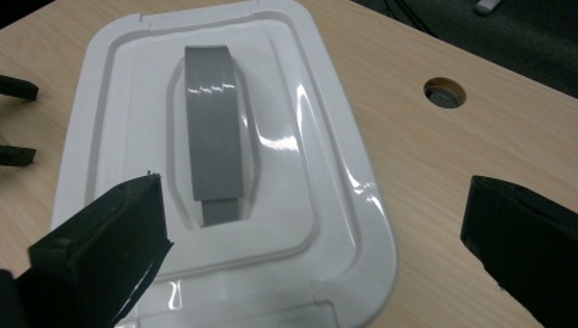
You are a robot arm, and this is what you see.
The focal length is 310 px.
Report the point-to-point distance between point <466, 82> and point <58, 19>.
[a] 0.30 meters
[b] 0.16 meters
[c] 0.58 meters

c

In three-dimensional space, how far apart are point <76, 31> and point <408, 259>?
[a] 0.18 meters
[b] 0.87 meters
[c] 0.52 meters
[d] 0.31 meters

c

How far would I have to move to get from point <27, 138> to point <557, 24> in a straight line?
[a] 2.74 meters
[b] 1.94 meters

b

